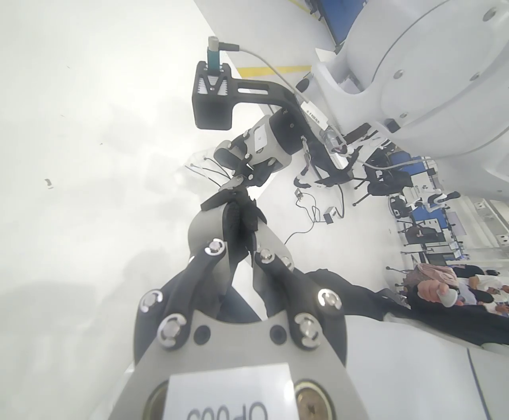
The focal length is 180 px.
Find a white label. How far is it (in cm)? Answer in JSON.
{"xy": [257, 393], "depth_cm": 4.8}
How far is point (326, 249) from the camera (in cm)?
200.2
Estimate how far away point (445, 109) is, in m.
0.158
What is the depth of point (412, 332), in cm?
23.7
